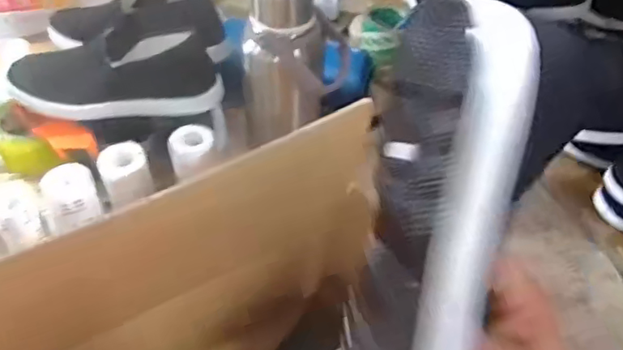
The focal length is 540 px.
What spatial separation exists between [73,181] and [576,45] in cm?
81.9

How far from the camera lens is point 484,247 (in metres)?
0.20

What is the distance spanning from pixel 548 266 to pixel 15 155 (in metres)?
0.66

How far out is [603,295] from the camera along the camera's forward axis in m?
0.62

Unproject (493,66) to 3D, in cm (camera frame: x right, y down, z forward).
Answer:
(6.1, -3.6, 18.0)

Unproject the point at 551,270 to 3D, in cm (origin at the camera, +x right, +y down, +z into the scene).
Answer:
(28.2, 11.2, 63.5)

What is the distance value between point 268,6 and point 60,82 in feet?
0.96

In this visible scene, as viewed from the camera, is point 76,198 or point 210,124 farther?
point 210,124

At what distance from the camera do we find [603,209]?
62.7 centimetres

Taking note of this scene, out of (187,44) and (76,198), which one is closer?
(76,198)

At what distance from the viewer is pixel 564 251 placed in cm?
66.0

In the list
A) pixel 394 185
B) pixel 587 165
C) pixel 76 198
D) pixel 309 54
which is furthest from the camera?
pixel 587 165

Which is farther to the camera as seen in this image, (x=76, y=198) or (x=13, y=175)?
(x=13, y=175)

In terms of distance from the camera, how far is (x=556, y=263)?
0.64 meters

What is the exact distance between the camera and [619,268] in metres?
0.64

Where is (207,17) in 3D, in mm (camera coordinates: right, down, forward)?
(-133, -201, 689)

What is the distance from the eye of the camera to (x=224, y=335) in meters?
0.51

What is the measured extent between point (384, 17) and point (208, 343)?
59.0 centimetres

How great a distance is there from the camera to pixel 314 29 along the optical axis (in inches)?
23.76

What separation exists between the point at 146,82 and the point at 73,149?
4.68 inches

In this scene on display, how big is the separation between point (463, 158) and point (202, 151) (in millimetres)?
432

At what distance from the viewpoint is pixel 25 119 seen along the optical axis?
0.68 meters

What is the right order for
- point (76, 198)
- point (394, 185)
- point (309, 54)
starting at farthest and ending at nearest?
1. point (309, 54)
2. point (76, 198)
3. point (394, 185)
